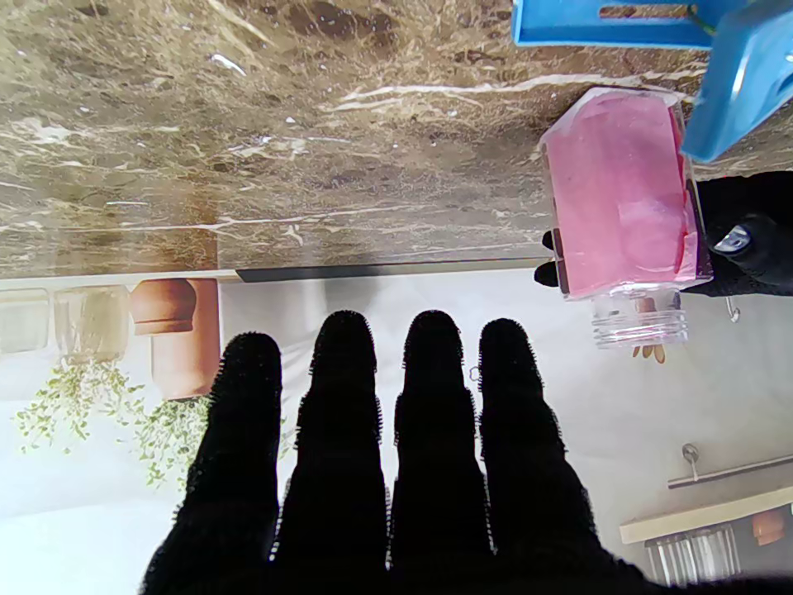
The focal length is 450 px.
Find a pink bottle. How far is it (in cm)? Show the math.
Location: (631, 253)
Edges: (602, 87), (648, 344)
Size in pixels = sqrt((648 - 602)^2 + (344 - 87)^2) = 261 px
True size ≈ 13.4 cm
Depth = focal length * true size / size in pixels = 450 * 13.4 / 261 = 23.1 cm
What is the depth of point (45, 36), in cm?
16.3
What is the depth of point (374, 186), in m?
0.334
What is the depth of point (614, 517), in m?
0.722
